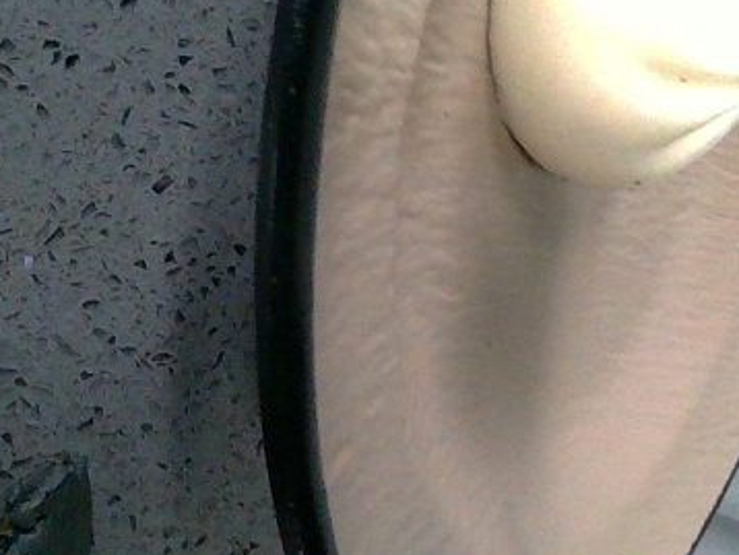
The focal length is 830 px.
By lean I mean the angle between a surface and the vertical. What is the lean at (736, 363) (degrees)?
58°
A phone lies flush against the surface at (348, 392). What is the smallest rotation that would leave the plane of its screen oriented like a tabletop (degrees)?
23°
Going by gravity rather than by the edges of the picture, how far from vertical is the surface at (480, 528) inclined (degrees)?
52°
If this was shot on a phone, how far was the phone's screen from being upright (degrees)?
38°
